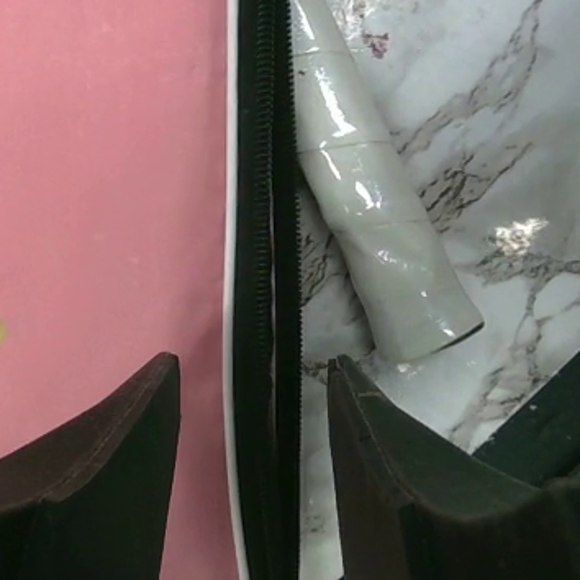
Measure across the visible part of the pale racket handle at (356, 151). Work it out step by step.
Real size ≈ 2.5 cm
Opposite edges: (306, 176), (389, 136)
Apparent size = √((389 - 306)² + (176 - 136)²) = 92 px
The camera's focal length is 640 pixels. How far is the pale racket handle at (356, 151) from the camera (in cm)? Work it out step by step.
Depth = focal length × real size / apparent size = 640 × 2.5 / 92 = 17.4 cm
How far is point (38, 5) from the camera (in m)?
0.149
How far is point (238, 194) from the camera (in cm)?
15.7
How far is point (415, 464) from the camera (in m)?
0.085
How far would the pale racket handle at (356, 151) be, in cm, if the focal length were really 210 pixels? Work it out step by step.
Depth = focal length × real size / apparent size = 210 × 2.5 / 92 = 5.7 cm
